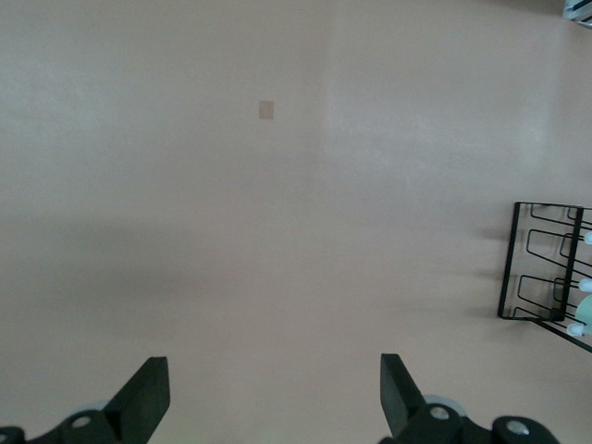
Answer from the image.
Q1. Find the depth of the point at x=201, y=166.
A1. 0.599 m

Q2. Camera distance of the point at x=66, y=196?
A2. 0.585 m

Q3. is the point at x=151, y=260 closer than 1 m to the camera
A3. Yep

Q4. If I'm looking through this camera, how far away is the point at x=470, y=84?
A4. 0.623 m

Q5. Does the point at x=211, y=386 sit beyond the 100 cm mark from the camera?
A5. Nope

